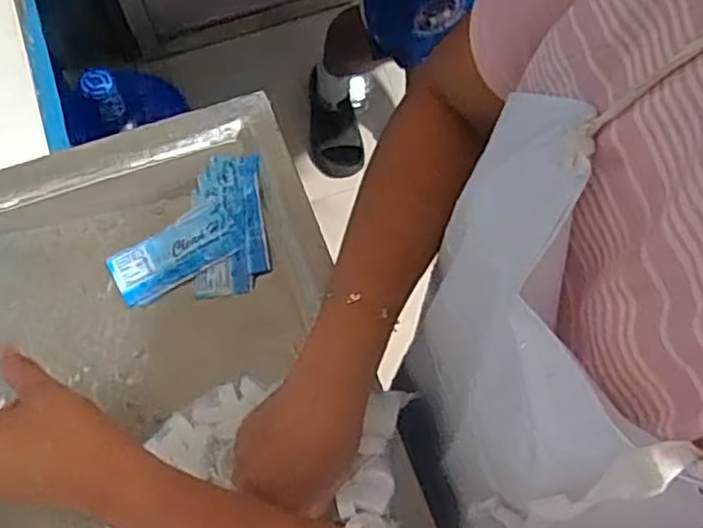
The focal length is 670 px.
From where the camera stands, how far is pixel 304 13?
1.744 metres

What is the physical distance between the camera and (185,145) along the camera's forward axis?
0.595 m

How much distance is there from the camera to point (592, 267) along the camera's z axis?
10.75 inches

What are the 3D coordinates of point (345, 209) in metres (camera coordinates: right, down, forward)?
(-0.014, -0.128, 1.568)

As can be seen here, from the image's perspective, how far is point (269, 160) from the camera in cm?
59.3

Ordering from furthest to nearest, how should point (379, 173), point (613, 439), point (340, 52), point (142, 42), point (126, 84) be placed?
1. point (142, 42)
2. point (340, 52)
3. point (126, 84)
4. point (379, 173)
5. point (613, 439)

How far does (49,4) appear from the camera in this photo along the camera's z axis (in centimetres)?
142.4

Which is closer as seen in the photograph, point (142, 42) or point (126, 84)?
point (126, 84)

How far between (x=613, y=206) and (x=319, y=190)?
4.360 ft

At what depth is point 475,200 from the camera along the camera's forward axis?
0.352 m

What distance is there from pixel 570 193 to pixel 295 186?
1.131 feet

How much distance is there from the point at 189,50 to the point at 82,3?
27.9 cm

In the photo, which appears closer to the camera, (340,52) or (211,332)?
(211,332)

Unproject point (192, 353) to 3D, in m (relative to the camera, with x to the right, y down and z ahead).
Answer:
(-0.127, 0.072, 0.534)

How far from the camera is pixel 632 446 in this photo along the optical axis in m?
0.228

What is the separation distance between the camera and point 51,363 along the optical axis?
523 mm

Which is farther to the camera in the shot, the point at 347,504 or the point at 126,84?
the point at 126,84

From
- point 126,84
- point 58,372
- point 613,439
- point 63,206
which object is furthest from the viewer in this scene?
point 126,84

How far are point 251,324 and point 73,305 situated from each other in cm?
14.6

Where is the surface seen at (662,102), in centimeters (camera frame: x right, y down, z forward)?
(11.7, -6.1, 25.1)

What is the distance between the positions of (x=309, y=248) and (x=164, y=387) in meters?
0.160

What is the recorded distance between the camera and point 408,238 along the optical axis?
44.1cm

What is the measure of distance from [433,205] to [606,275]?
0.186 meters
